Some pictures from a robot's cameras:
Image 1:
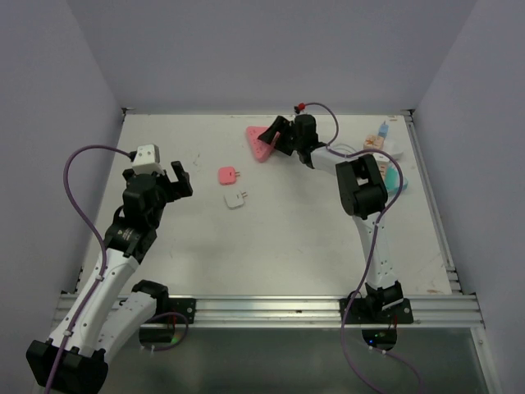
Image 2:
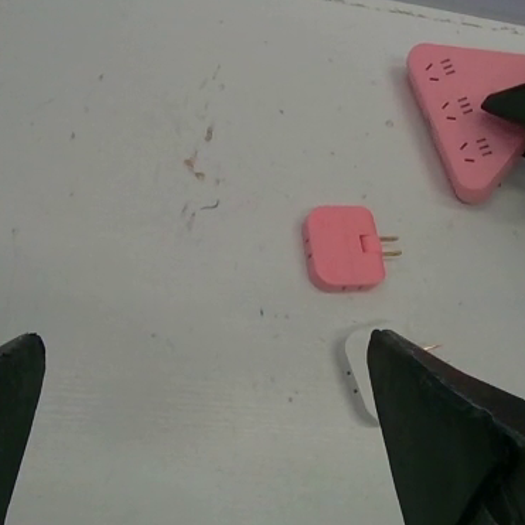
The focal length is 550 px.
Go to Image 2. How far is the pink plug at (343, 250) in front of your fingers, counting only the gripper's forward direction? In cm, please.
19.0 cm.
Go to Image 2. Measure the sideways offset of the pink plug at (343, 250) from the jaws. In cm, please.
Right: 8.7 cm.
